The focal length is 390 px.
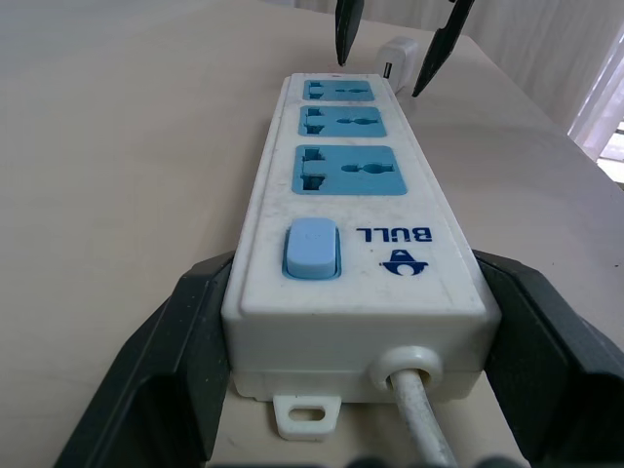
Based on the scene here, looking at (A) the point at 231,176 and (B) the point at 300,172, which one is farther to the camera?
(A) the point at 231,176

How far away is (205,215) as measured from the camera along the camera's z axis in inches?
6.01

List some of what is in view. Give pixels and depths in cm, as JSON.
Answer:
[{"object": "power strip", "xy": [357, 223], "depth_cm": 9.7}]

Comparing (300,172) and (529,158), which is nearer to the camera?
(300,172)

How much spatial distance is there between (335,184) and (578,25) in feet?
3.98

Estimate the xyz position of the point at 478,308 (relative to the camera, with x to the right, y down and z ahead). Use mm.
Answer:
(33, 14, 75)

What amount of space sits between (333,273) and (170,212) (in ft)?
0.32

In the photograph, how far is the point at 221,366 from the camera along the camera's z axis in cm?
7.6

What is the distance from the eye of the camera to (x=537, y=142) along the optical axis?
254 millimetres

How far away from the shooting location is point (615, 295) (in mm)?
138

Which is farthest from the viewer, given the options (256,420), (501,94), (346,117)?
(501,94)

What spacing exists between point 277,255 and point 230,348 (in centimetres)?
2.2

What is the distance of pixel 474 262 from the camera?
0.09 m

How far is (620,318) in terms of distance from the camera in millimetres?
130

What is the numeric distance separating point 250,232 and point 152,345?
40 millimetres

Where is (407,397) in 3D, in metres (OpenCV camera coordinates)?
(0.019, 0.033, 0.078)

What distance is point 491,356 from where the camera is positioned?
80 millimetres

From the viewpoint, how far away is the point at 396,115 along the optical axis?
0.532 feet
